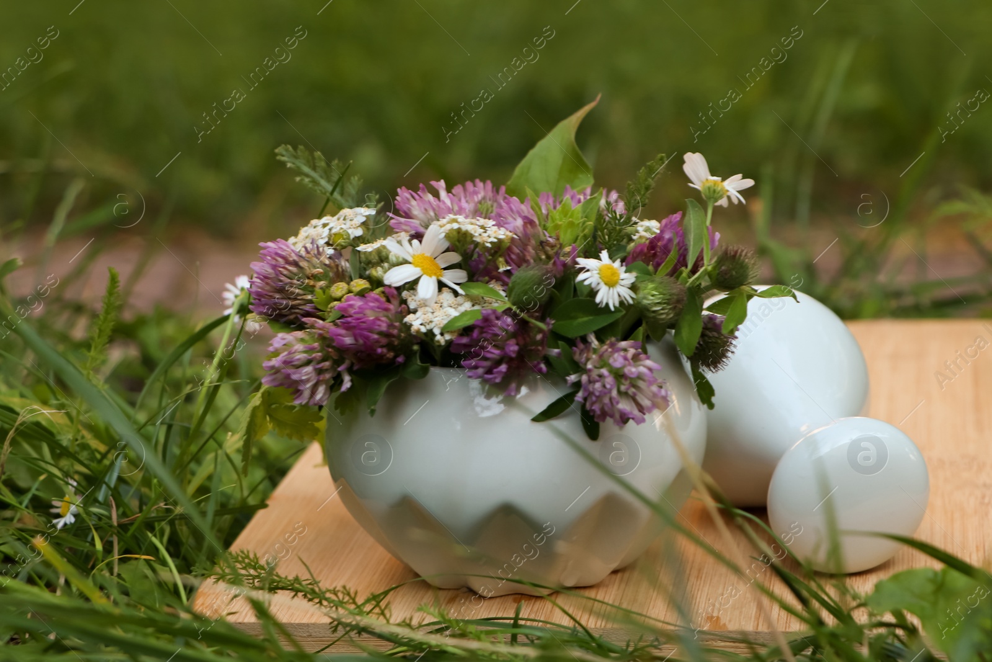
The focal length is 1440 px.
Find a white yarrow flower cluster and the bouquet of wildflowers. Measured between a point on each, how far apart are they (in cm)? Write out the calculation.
White yarrow flower cluster: pixel (441, 312), depth: about 35.7 cm
Bouquet of wildflowers: pixel (504, 285), depth: about 36.6 cm
Difference in the image plane: about 1.7 cm
Depth difference = 36.6 - 35.7 = 0.9 cm
Total distance = sqrt(difference in the image plane^2 + depth difference^2) = sqrt(1.7^2 + 0.9^2) = 1.9 cm
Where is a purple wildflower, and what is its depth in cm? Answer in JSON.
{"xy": [444, 203], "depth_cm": 37.5}
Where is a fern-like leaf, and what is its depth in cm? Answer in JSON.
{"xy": [104, 322], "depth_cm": 43.4}
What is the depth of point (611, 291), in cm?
35.1
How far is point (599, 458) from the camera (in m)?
0.36
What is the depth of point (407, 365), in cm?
36.4
